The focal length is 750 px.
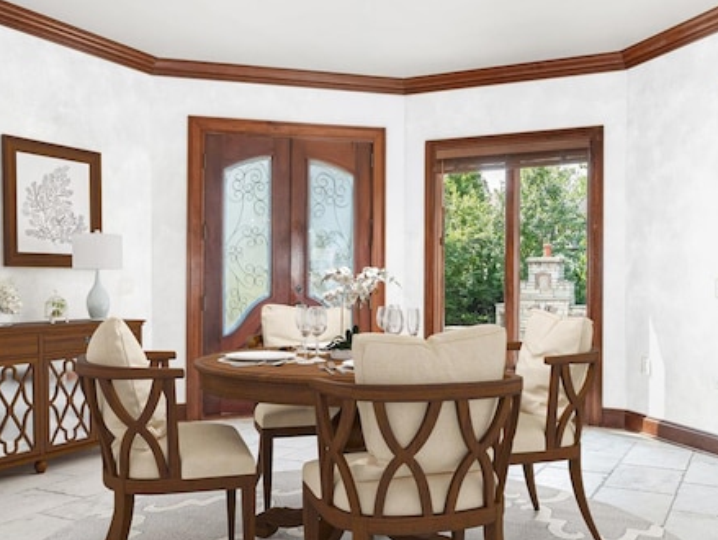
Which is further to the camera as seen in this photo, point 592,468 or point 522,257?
point 522,257

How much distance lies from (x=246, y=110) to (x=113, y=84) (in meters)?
1.01

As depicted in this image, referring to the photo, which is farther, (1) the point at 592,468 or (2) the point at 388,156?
(2) the point at 388,156

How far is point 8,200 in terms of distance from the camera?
15.5ft

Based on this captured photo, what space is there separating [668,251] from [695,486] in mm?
1753

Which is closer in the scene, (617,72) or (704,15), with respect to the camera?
(704,15)

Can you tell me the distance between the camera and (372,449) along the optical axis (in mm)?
2208

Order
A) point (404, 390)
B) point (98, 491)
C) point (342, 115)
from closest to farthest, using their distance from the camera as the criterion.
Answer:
point (404, 390)
point (98, 491)
point (342, 115)

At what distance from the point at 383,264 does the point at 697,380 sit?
2.58 metres

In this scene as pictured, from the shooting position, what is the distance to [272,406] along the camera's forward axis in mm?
3533

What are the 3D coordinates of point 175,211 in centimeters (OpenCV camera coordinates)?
(-139, -44, 582)

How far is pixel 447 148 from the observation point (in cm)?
616

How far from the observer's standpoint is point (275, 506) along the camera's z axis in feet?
11.7

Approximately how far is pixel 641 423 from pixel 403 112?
3100 mm

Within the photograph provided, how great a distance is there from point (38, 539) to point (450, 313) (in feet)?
12.2

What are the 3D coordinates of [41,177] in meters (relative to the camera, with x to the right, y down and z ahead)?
(-2.04, -0.59, 4.94)

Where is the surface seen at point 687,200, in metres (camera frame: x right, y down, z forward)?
(2.20, -0.47, 4.97)

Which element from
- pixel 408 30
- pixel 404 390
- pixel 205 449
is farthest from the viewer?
pixel 408 30

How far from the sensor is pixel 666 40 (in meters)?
5.06

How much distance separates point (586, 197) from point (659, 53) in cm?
116

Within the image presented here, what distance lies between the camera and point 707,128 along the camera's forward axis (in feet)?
15.8

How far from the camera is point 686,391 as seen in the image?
4.95 m

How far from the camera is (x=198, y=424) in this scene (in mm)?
3087
